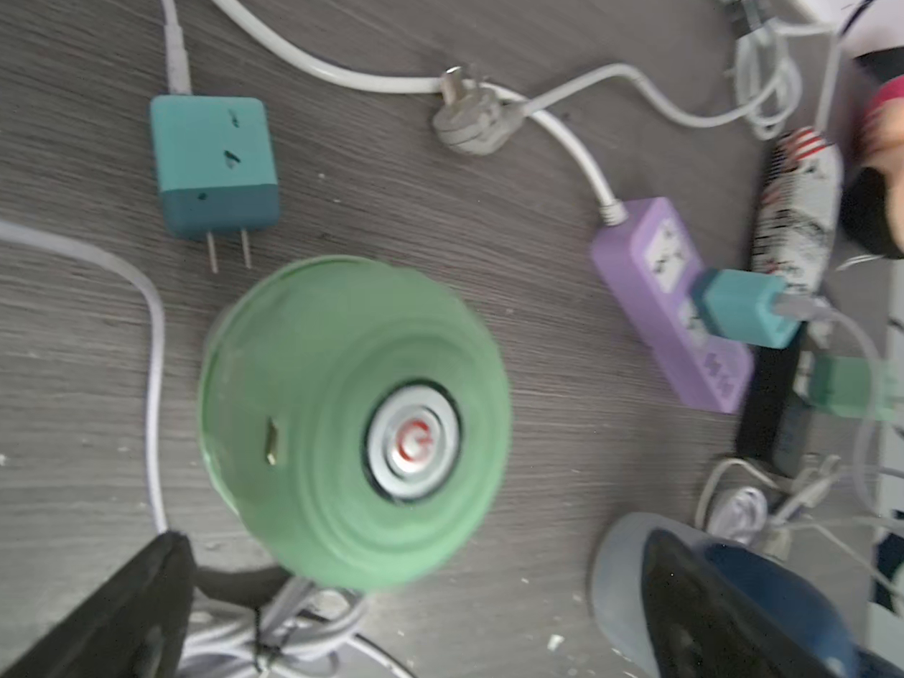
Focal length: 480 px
Pushing the teal charger cube @ (213, 146) rightward: does that bring it nearer the image centre?
(1) yes
(2) no
Answer: 1
Which way, left or right, would the plug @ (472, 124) travel in the picture if someone kicked it straight away from the teal charger cube @ (213, 146)?
(1) left
(2) right
Answer: 2
